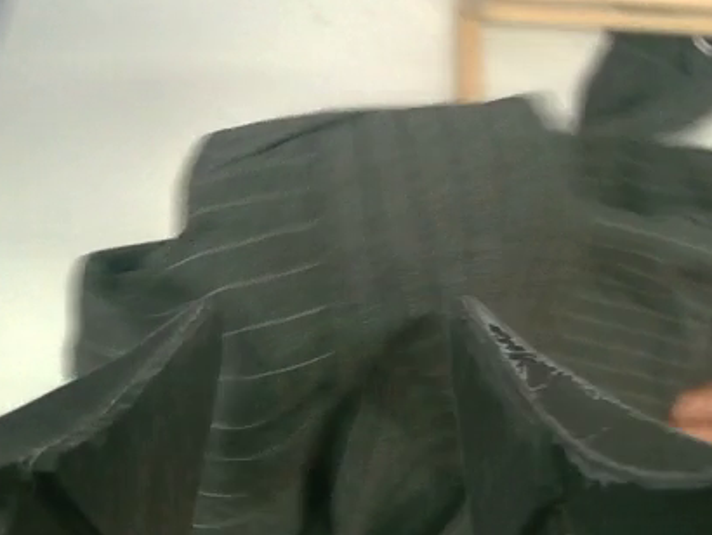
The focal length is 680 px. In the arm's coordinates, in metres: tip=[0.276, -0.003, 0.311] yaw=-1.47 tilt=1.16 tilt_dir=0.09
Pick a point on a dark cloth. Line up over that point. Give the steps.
Dark cloth: at (659, 303)
Spot straight below the gripper: (332, 387)
Offset right in the image ≈ 0.170 m
Offset up in the image ≈ 0.038 m
Image right, in the arm's axes = (cos(yaw), sin(yaw)) = (cos(-1.47), sin(-1.47)) = (0.101, -0.995)
Image up, in the arm's axes = (-sin(yaw), cos(yaw)) = (0.995, 0.101)
Move = offset right × image right + offset up × image up = 0.170 × (0.101, -0.995) + 0.038 × (0.995, 0.101) = (0.055, -0.165) m
New position = tip + move = (0.276, -0.003) + (0.055, -0.165) = (0.331, -0.168) m
Distance to move = √(0.055² + (-0.165)²) = 0.174 m
Lined up before the move (within 0.02 m)? 0.174 ≥ 0.02, so no
